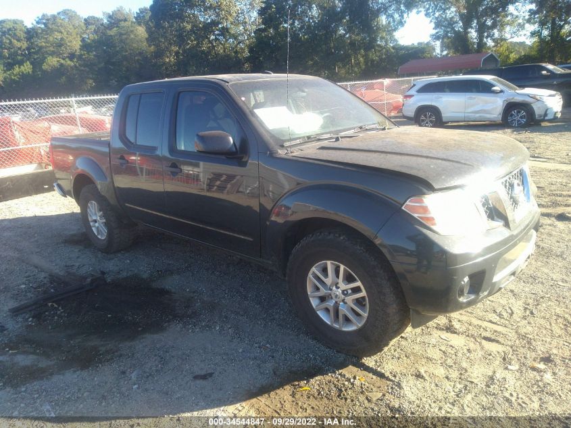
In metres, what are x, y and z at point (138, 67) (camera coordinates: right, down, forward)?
(-20.39, -20.39, 64.56)

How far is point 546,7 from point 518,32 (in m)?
9.20

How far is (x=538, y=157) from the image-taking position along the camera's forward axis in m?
9.46

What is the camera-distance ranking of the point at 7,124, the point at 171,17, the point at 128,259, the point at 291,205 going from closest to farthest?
the point at 291,205
the point at 128,259
the point at 7,124
the point at 171,17

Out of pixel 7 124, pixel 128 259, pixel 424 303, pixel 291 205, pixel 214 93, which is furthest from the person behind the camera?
pixel 7 124

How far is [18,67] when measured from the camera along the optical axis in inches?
2938

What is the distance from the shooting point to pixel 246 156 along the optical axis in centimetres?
369

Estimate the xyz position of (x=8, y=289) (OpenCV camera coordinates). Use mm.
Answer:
(-2955, 807, 4953)

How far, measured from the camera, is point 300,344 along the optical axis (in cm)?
354

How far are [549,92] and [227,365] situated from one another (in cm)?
1443

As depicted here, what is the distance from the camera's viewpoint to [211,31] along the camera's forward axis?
45.4 metres

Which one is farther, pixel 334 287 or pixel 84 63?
pixel 84 63

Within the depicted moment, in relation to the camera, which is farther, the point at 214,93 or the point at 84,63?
the point at 84,63

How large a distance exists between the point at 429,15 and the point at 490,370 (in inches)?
1938

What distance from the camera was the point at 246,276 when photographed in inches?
191

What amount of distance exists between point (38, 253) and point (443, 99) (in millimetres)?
12777

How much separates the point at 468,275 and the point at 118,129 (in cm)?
398

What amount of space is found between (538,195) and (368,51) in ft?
134

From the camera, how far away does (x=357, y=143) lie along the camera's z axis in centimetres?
366

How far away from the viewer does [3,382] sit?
3.31 meters

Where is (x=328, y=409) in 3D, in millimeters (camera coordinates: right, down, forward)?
(258, 1184, 2816)

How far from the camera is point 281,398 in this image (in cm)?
295
